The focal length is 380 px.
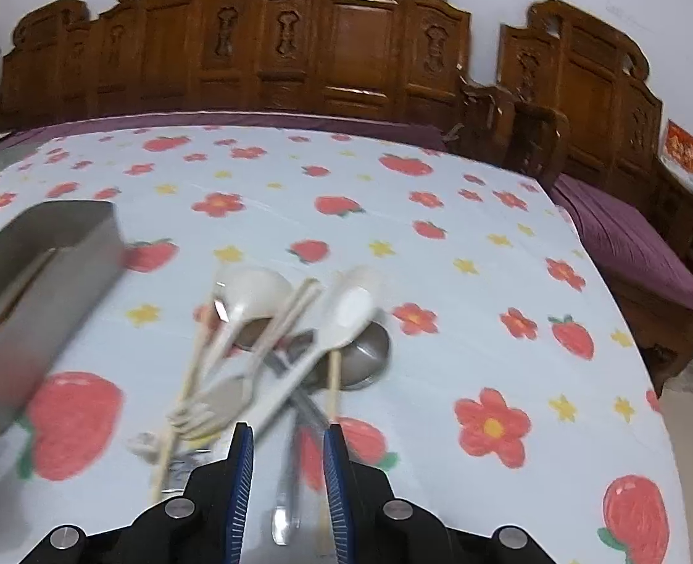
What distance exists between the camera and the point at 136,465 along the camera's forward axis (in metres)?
0.160

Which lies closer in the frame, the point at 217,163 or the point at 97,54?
the point at 217,163

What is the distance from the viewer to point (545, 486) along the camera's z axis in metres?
0.183

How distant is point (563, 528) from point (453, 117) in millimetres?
1213

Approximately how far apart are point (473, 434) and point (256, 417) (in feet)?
0.422

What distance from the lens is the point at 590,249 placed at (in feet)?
2.308

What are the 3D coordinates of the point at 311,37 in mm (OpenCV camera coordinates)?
(-78, -828, 1089)

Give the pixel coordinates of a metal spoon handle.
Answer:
(287, 501)

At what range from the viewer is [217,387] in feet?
0.671

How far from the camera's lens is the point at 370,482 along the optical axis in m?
0.086

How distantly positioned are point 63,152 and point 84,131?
0.701 m

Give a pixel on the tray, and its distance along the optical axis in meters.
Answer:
[0,372], 0.148 meters

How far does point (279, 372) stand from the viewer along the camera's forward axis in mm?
223

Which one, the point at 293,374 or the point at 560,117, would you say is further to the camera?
the point at 560,117

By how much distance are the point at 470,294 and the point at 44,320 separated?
32.5 centimetres

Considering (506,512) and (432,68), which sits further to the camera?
(432,68)

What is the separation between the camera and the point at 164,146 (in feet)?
1.774

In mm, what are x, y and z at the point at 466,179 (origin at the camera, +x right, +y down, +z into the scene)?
(181, -156, 539)

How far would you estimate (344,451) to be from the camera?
0.099m
